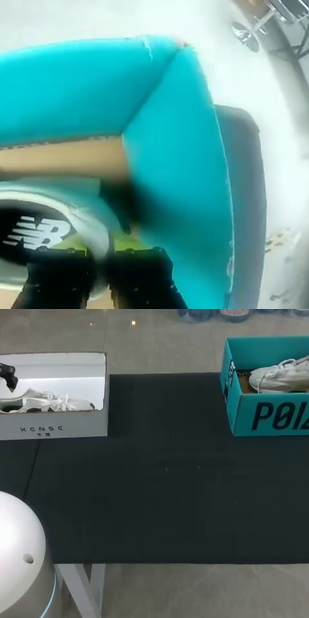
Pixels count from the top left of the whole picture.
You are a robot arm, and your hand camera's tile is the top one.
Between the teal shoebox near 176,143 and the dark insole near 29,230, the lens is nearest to the teal shoebox.
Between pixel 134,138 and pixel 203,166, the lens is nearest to pixel 203,166.
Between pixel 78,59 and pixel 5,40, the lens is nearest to pixel 78,59.
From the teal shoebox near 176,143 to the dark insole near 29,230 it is 14cm.
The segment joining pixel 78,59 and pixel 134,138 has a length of 10cm.
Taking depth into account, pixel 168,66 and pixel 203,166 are 5cm apart.
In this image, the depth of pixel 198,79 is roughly 8cm.
